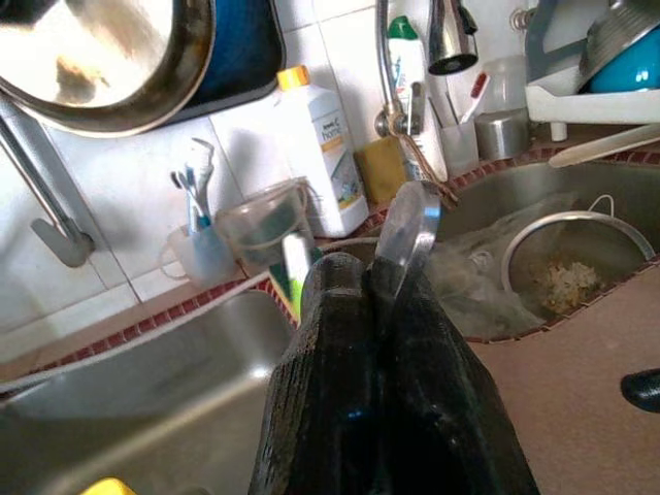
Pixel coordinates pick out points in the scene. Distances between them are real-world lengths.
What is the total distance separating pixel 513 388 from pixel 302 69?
0.434 meters

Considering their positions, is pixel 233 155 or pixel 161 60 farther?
pixel 233 155

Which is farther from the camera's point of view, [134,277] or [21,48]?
[134,277]

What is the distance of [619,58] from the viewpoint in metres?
0.608

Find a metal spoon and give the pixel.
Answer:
(407, 221)

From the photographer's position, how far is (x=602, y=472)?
20.9 cm

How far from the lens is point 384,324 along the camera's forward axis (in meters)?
0.071

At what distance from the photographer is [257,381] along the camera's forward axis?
559 millimetres

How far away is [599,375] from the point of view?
0.845ft

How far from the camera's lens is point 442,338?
6.5cm

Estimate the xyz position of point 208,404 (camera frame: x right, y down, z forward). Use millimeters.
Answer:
(-166, 212, 550)

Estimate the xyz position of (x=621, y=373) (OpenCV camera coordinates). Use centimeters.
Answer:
(17.8, 7.9, 25.4)

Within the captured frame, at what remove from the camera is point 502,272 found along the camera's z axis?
0.554 meters

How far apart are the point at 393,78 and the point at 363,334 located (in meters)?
0.609

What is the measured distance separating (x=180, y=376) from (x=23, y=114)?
0.366m

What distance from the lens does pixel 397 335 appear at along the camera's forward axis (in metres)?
0.067

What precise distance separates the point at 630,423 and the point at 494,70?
594 millimetres

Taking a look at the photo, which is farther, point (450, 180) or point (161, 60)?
point (450, 180)
